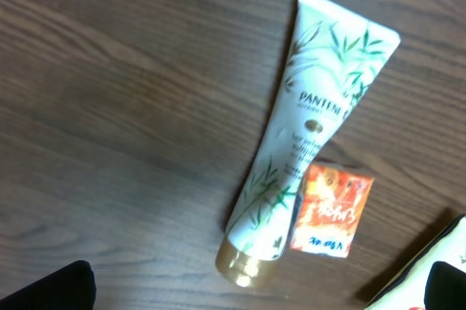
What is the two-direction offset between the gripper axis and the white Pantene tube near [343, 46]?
6.1 centimeters to the right, 5.2 centimeters up
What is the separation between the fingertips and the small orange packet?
16.4 centimeters
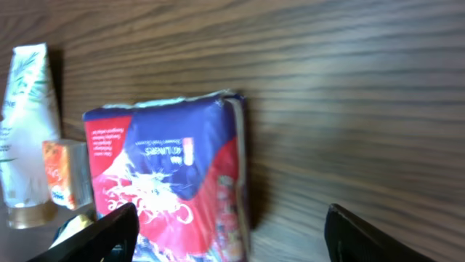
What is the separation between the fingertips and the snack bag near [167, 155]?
7.2 centimeters
